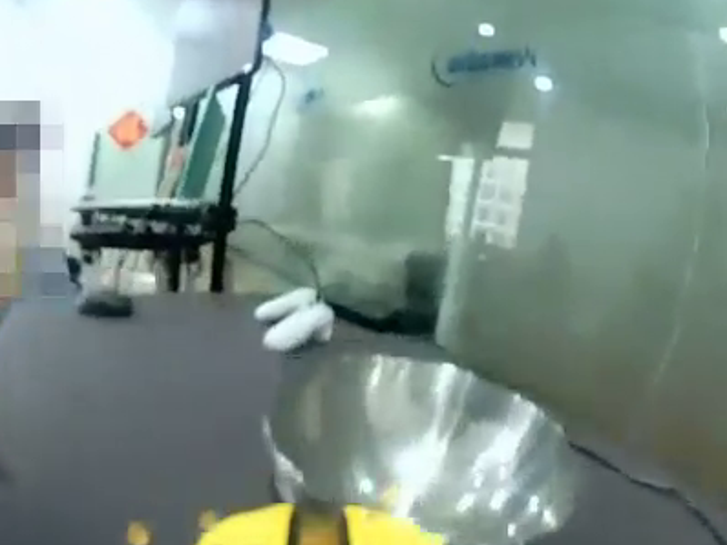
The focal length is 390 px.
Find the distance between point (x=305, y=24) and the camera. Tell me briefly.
The estimated depth of point (x=305, y=24) from the camera is 114.4 cm.
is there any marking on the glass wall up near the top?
yes, there's some blurry dark blue lettering on it.
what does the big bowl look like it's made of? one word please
metal
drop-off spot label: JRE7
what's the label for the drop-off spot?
it's JRE7
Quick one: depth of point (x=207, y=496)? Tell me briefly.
The camera sees point (x=207, y=496) at a depth of 22.1 cm.
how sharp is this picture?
it's pretty blurry, with soft edges and little fine detail.
